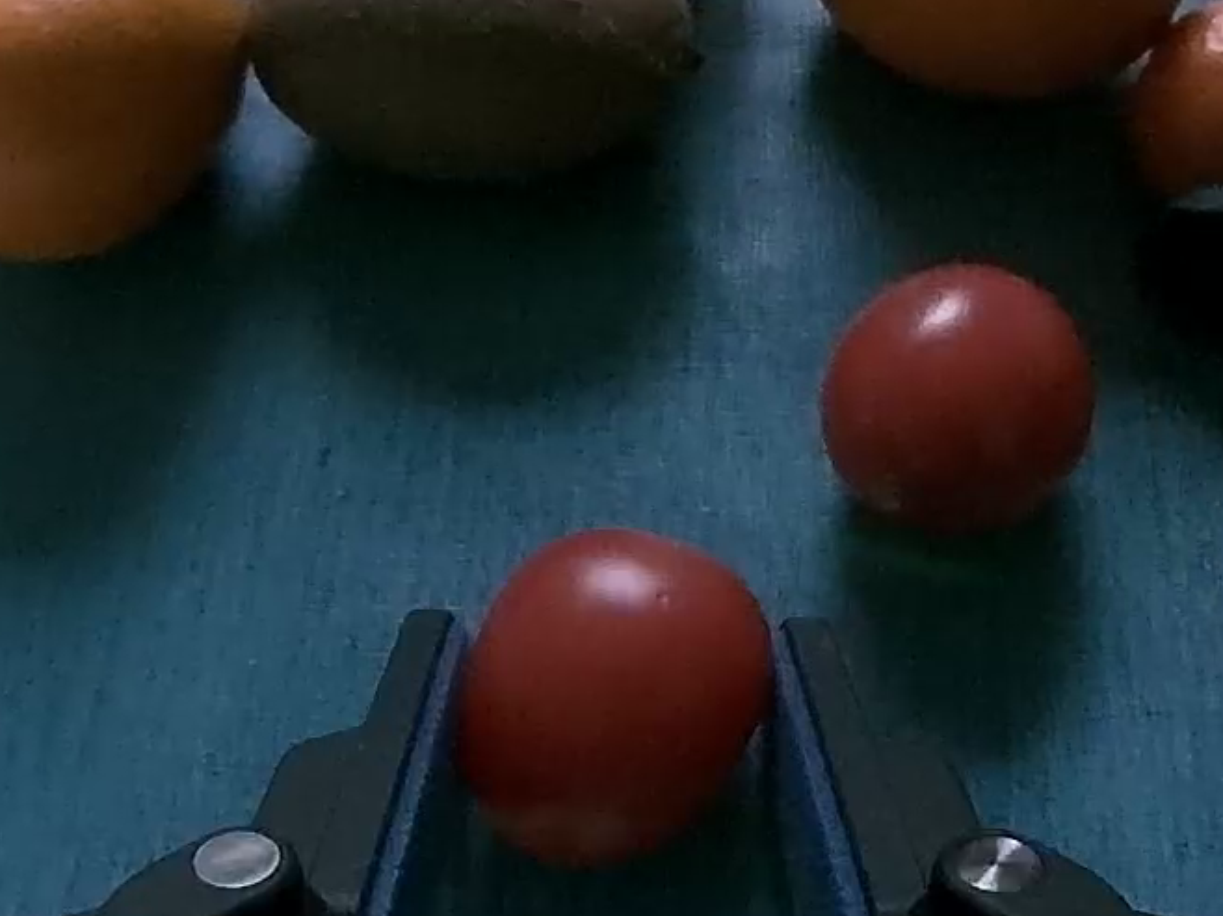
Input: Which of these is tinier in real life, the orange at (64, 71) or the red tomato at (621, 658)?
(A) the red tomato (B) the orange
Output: (A) the red tomato
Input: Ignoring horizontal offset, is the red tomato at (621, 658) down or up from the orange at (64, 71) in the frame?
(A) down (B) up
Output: (A) down
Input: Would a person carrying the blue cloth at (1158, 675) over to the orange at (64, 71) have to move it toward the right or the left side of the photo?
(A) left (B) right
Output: (A) left
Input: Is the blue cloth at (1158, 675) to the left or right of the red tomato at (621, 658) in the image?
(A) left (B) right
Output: (B) right
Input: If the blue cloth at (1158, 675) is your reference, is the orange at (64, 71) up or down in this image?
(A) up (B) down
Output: (A) up
